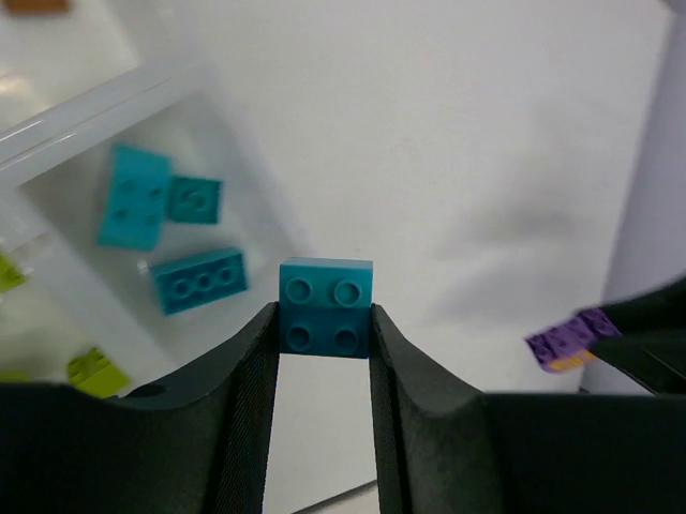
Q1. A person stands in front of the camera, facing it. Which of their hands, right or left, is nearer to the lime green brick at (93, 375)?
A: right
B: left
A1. A

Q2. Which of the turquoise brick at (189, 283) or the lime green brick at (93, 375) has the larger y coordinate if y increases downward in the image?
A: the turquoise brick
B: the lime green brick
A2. B

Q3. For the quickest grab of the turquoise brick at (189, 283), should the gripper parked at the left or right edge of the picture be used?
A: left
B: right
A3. A

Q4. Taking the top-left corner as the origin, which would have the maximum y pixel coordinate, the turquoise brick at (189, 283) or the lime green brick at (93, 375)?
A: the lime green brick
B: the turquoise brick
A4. A

